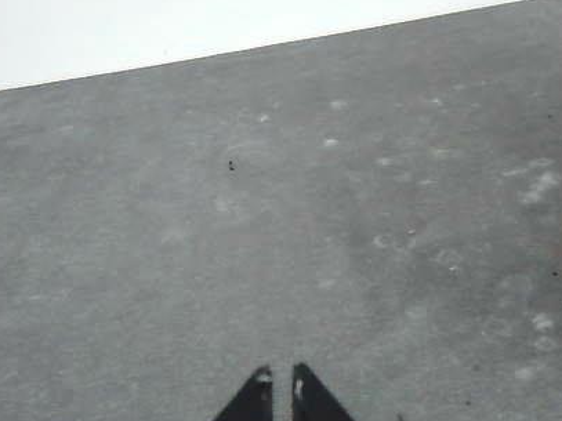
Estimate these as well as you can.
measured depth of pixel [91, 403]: 29.0 centimeters
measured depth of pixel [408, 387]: 27.0 centimeters
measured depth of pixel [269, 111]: 55.3 centimeters
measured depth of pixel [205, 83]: 64.0 centimeters
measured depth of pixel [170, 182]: 46.5 centimeters
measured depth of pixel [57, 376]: 30.9 centimeters
